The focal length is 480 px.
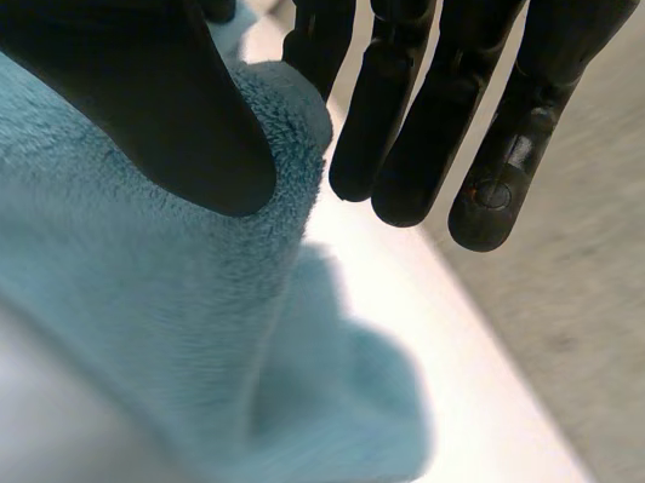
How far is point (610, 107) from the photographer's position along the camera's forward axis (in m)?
0.58

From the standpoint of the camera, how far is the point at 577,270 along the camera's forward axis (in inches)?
23.75

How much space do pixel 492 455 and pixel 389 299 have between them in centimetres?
18.8

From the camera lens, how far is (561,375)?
2.005 ft

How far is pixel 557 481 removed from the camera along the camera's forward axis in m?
0.53

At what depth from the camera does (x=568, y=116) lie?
2.016ft

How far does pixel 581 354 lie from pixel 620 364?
0.04 meters

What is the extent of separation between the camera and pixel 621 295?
0.57 m

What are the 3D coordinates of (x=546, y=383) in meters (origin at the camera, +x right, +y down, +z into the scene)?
(0.295, 0.187, 0.623)

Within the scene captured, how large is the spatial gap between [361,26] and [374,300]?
0.53 meters

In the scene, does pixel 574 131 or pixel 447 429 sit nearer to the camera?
pixel 447 429

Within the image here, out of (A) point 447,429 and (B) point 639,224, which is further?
(B) point 639,224

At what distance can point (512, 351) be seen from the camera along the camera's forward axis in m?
0.65

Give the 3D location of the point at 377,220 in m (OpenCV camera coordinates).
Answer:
(0.073, -0.027, 0.633)

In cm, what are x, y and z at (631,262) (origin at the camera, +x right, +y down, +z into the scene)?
(37.5, 2.5, 56.9)

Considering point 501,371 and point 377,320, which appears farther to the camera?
point 501,371

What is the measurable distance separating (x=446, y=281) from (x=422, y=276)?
66 millimetres

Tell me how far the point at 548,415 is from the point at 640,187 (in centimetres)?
31.2

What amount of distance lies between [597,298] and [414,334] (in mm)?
259

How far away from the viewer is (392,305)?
52.0 cm

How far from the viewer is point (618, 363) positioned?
1.880ft
